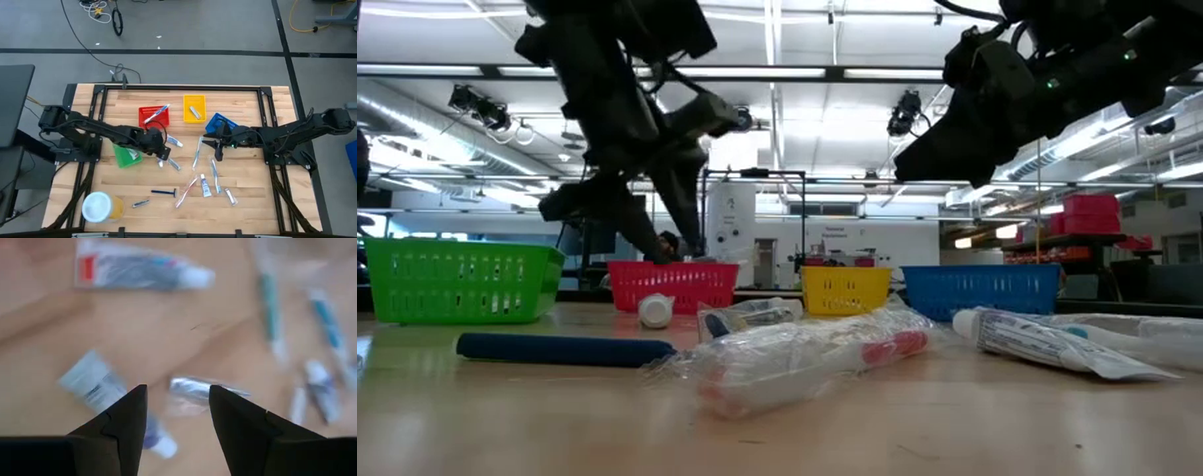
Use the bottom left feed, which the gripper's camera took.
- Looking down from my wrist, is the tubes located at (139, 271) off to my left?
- Yes
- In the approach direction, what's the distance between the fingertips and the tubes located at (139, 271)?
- ~7.6 centimeters
